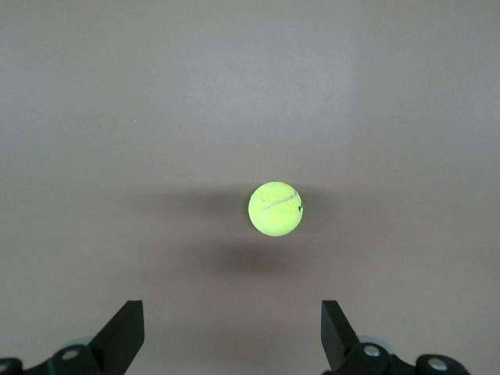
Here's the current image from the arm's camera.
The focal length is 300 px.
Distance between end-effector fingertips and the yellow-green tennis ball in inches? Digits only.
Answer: 7.1
